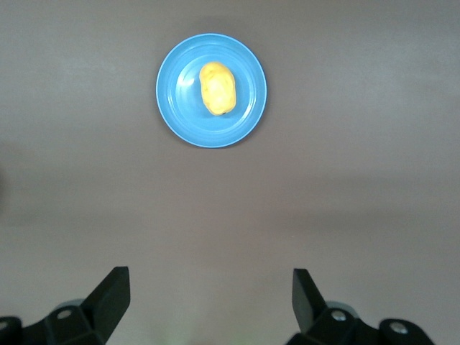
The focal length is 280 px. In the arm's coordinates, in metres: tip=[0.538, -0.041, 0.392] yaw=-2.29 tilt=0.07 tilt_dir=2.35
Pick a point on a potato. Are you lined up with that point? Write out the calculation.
Potato: at (218, 88)
Spot straight below the gripper: (225, 166)
Gap right in the image ≈ -0.009 m
Gap up in the image ≈ 0.144 m
Image right, in the arm's axes = (cos(yaw), sin(yaw)) = (cos(-2.29), sin(-2.29)) = (-0.659, -0.752)
Image up, in the arm's axes = (-sin(yaw), cos(yaw)) = (0.752, -0.659)
Move = gap right × image right + gap up × image up = -0.009 × (-0.659, -0.752) + 0.144 × (0.752, -0.659) = (0.114, -0.088) m
Goal = tip + move = (0.538, -0.041) + (0.114, -0.088) = (0.652, -0.129) m
Length of the move = √(0.114² + (-0.088)²) = 0.144 m
Lined up (within 0.02 m)? 0.144 ≥ 0.02, so no
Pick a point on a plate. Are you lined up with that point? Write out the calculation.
Plate: at (248, 108)
Spot straight below the gripper: (225, 166)
Gap right in the image ≈ 0.044 m
Gap up in the image ≈ 0.112 m
Image right, in the arm's axes = (cos(yaw), sin(yaw)) = (cos(-2.29), sin(-2.29)) = (-0.659, -0.752)
Image up, in the arm's axes = (-sin(yaw), cos(yaw)) = (0.752, -0.659)
Move = gap right × image right + gap up × image up = 0.044 × (-0.659, -0.752) + 0.112 × (0.752, -0.659) = (0.055, -0.107) m
Goal = tip + move = (0.538, -0.041) + (0.055, -0.107) = (0.593, -0.148) m
Length of the move = √(0.055² + (-0.107)²) = 0.120 m
Lined up (within 0.02 m)? 0.120 ≥ 0.02, so no
